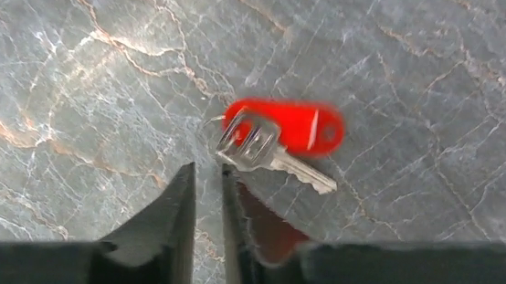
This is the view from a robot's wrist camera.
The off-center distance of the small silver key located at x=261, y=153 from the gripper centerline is 0.8 in to the right.
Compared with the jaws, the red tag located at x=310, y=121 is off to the right.
